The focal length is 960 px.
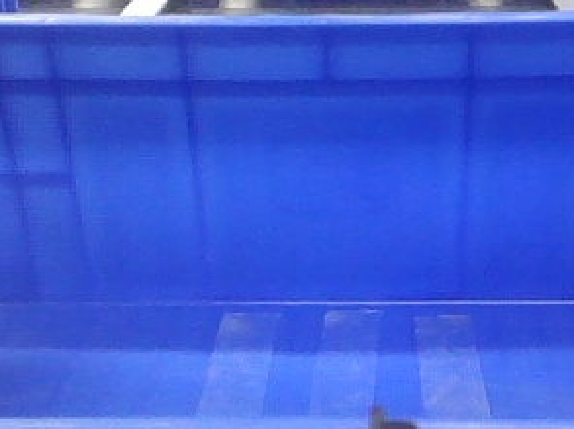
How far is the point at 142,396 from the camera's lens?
0.448 meters

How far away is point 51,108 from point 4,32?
40 mm

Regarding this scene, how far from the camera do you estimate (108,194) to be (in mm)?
494

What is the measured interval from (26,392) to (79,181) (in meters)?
0.107

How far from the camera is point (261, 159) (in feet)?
1.563

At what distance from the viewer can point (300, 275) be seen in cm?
50.0

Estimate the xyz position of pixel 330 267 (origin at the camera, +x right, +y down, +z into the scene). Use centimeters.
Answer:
(2.2, 2.7, 49.6)

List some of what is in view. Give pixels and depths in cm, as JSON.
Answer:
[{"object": "empty box", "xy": [339, 357], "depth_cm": 46.2}]

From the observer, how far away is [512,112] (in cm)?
45.1

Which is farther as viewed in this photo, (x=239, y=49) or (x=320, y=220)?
(x=320, y=220)

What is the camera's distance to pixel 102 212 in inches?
19.64

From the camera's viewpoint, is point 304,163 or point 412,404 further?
point 304,163

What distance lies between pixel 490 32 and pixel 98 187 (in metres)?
0.208

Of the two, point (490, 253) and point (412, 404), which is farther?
point (490, 253)

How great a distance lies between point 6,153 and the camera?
49.1cm

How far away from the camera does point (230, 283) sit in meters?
0.507

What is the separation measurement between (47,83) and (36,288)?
115 mm

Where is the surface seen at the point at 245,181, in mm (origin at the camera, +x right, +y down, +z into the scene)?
(-20, -17, 482)
